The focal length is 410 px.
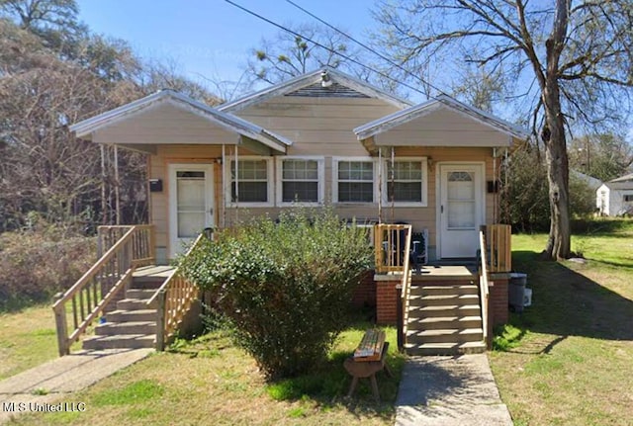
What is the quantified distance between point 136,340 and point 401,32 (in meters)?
10.8

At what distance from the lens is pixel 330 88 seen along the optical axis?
9734 millimetres

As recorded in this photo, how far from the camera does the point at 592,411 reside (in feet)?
13.4

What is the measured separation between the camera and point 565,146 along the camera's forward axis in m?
11.9

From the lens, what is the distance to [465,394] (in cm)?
450

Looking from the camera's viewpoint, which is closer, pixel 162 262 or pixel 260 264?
pixel 260 264

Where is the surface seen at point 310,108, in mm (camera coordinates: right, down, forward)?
(-153, -2492, 9742)

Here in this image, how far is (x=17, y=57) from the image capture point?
49.0 ft

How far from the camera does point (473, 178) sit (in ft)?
31.2

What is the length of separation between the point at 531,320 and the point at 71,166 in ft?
46.6

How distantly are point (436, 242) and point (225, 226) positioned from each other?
478 centimetres

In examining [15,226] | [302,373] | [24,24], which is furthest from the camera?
[24,24]

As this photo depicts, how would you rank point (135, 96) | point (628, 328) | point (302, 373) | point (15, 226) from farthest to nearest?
point (135, 96) > point (15, 226) > point (628, 328) > point (302, 373)

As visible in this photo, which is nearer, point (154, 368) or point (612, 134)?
point (154, 368)

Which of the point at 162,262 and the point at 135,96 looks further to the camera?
the point at 135,96

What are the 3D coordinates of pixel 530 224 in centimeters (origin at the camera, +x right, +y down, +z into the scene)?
(1094, 61, 2094)

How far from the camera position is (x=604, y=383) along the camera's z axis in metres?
4.79

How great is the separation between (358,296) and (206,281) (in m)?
4.45

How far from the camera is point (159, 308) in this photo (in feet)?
20.8

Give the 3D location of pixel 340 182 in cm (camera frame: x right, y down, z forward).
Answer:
(57, -72, 966)

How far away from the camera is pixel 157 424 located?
4027 mm

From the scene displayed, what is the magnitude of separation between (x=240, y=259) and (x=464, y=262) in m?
6.21

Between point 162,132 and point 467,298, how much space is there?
622cm
